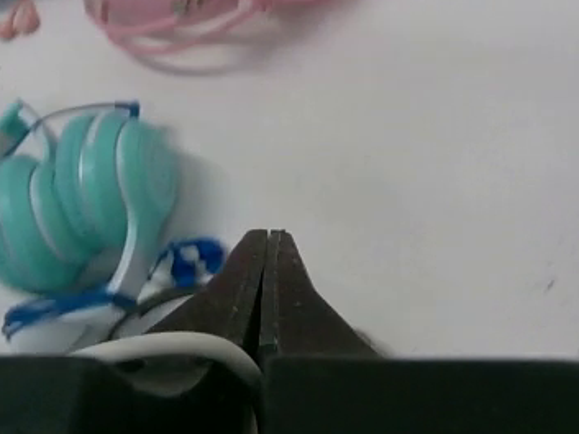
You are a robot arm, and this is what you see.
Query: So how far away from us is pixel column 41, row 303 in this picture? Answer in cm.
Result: 37.9cm
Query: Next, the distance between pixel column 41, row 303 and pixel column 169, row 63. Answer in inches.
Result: 8.2in
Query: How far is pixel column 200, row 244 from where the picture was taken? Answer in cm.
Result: 40.5cm
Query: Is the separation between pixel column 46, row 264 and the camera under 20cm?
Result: no
